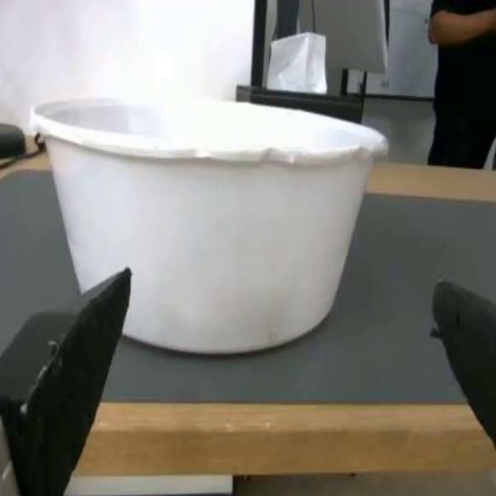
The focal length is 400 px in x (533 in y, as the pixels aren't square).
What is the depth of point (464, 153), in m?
2.081
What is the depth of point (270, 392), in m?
0.217
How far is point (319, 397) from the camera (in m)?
0.218
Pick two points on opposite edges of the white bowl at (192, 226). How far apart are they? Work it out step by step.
True size ≈ 17.5 cm
Opposite edges: (65, 225), (353, 229)
Size in the image = √((353 − 65)² + (229 − 225)²) = 288 px
